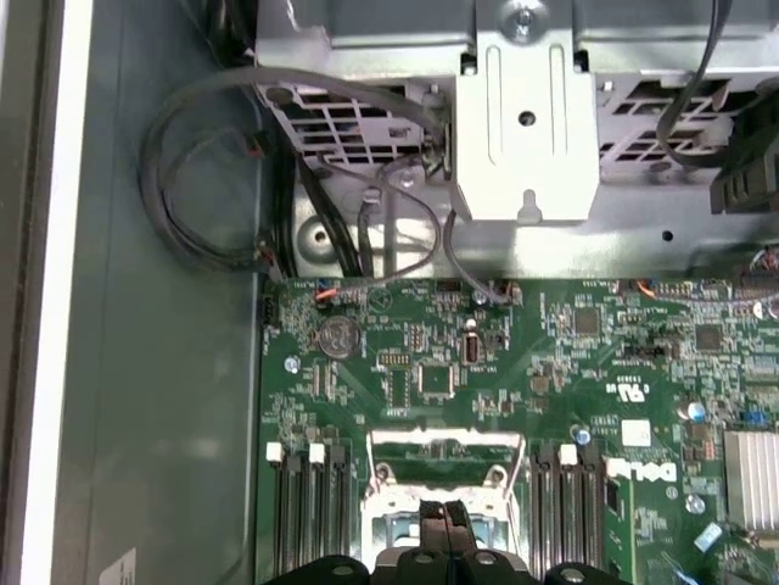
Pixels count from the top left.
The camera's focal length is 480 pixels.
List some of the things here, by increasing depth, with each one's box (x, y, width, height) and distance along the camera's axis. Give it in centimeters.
- gray cable: [139, 67, 305, 204], 14.3 cm
- gray cable: [161, 127, 85, 69], 15.5 cm
- silver metal bracket: [454, 0, 145, 223], 16.4 cm
- black memory slot: [581, 444, 24, 125], 21.5 cm
- silver heat sink: [724, 431, 55, 116], 21.8 cm
- black memory slot: [331, 446, 20, 110], 22.3 cm
- black memory slot: [561, 464, 26, 99], 22.4 cm
- black memory slot: [539, 445, 23, 128], 22.6 cm
- black memory slot: [529, 453, 15, 126], 22.7 cm
- green motherboard: [257, 279, 522, 306], 23.0 cm
- black memory slot: [309, 464, 18, 98], 23.2 cm
- black memory slot: [284, 455, 19, 118], 23.3 cm
- black memory slot: [273, 463, 14, 115], 23.4 cm
- gray cable: [377, 154, 47, 26], 23.6 cm
- gray cable: [319, 156, 123, 139], 26.1 cm
- gray cable: [357, 201, 20, 77], 26.1 cm

